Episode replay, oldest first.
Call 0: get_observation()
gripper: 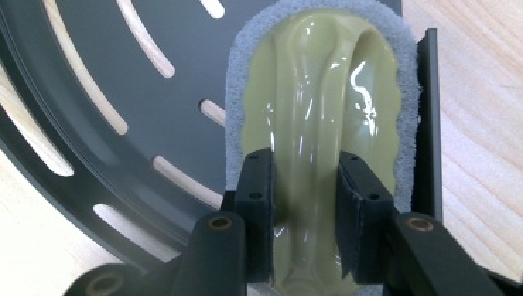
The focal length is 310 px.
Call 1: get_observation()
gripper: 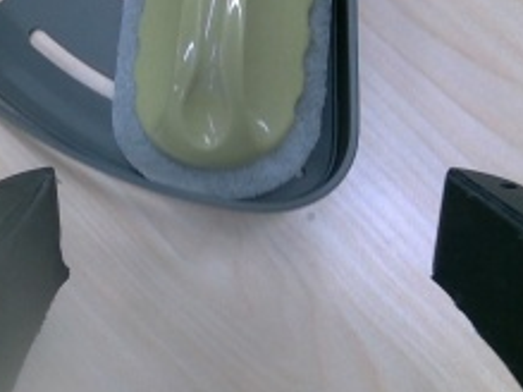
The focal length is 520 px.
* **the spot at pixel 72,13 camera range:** 21.5 centimeters
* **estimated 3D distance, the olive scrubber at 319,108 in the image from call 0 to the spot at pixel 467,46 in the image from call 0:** 10.5 centimeters
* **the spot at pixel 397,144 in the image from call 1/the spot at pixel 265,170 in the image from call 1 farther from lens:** the spot at pixel 397,144 in the image from call 1
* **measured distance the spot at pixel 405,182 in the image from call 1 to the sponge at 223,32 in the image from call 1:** 9.7 centimeters
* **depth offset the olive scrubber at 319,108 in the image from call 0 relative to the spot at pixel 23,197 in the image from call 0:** -9.1 centimeters
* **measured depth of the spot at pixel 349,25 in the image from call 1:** 17.6 centimeters
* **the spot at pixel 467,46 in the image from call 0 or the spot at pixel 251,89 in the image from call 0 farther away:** the spot at pixel 467,46 in the image from call 0
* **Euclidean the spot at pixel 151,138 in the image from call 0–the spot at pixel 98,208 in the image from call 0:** 5.3 centimeters
